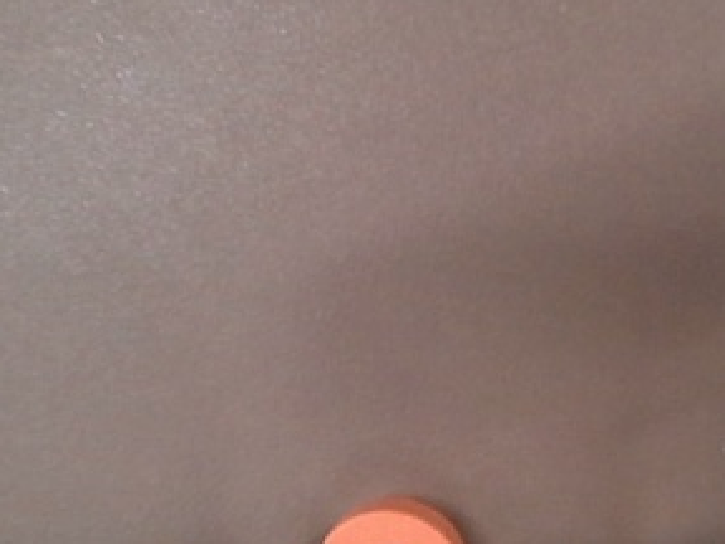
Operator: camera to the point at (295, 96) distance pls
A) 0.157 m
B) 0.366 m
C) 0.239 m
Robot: A
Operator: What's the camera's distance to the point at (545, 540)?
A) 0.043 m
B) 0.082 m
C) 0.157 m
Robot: C
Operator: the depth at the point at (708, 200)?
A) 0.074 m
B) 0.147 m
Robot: B
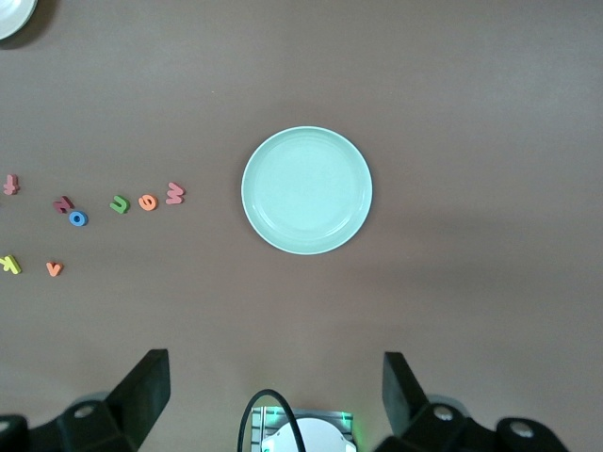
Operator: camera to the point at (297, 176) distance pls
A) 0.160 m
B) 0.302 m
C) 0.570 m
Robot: C
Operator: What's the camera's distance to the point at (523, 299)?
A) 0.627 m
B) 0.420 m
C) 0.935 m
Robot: A
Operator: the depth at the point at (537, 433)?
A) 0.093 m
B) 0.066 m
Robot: A
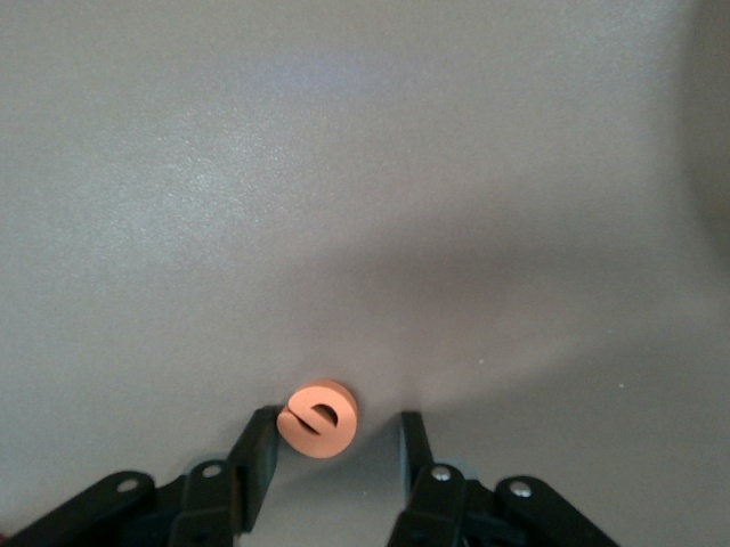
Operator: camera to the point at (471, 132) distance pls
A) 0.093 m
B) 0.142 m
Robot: B
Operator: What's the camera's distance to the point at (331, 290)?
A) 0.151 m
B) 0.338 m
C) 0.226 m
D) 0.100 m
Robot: A
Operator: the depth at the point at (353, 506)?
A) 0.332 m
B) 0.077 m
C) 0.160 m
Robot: C
